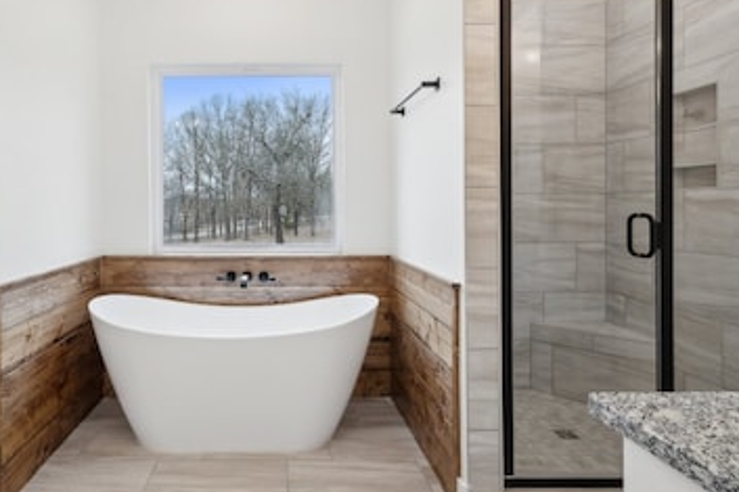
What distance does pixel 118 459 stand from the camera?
2.48 metres

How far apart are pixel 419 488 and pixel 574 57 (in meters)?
1.87

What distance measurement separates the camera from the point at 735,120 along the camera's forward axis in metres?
2.50

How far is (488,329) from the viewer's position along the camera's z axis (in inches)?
85.9

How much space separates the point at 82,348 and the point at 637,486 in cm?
267

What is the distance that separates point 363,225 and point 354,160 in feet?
1.27

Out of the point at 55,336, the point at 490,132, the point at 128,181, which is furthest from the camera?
the point at 128,181

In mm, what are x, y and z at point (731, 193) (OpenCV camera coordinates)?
(1392, -222, 2506)

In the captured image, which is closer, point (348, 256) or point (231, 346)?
point (231, 346)

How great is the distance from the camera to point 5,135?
6.52ft

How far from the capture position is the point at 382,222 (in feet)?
11.3

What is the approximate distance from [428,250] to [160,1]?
210 cm

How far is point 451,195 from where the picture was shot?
227cm

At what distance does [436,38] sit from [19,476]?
2.42 m

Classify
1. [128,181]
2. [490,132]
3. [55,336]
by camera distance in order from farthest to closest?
[128,181] > [55,336] > [490,132]

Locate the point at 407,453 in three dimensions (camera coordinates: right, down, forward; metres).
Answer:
(0.14, 0.92, 2.74)

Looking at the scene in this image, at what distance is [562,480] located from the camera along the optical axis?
2292 millimetres

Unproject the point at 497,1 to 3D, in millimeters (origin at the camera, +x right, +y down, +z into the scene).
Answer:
(440, -878, 2079)

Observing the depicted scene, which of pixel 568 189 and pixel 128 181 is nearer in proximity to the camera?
pixel 568 189

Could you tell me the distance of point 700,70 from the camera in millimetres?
2461

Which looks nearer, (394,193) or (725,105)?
(725,105)

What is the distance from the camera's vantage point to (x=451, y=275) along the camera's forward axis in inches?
91.1

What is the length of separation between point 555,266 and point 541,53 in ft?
2.88
